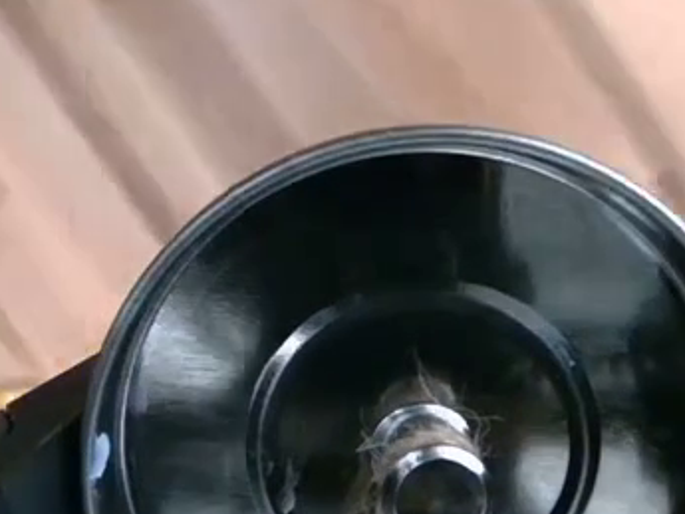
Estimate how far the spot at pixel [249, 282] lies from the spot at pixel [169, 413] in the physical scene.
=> 2.0 cm
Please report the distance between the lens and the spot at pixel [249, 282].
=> 7.8 cm
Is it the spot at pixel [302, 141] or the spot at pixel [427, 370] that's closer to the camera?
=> The spot at pixel [427, 370]
